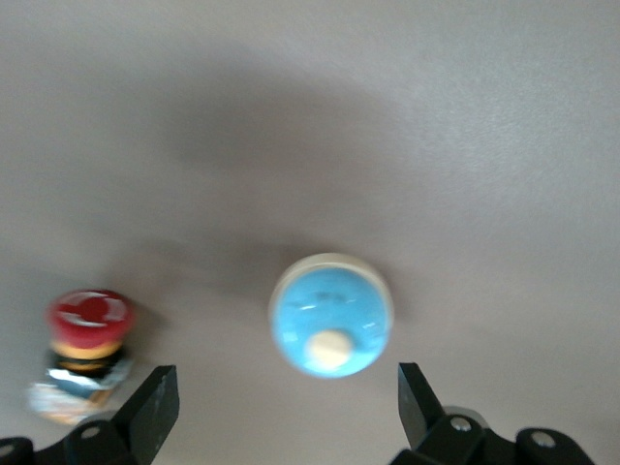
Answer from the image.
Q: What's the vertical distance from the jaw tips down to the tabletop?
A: 5.1 centimetres
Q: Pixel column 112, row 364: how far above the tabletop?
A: 1.5 centimetres
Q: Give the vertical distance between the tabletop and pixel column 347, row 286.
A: 2.5 centimetres
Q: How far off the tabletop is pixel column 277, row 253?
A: 0.0 centimetres
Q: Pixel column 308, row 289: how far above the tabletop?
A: 2.8 centimetres
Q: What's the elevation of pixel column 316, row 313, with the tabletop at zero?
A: 3.6 centimetres
